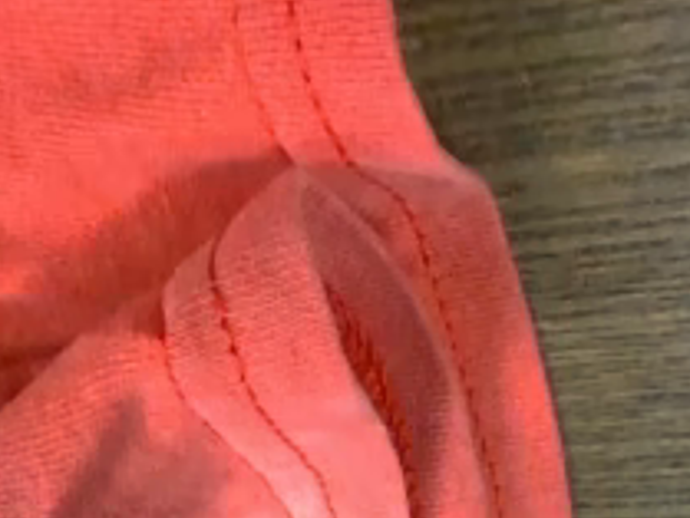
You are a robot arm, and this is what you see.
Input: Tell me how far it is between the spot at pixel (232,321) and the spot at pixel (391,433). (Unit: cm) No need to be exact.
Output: ~2 cm
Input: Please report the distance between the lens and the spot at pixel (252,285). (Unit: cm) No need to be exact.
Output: ~11 cm
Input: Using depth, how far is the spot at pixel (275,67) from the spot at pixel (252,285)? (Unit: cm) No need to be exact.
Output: ~2 cm
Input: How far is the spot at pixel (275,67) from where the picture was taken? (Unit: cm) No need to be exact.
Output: ~11 cm
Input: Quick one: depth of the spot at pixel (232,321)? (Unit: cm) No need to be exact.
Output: ~11 cm
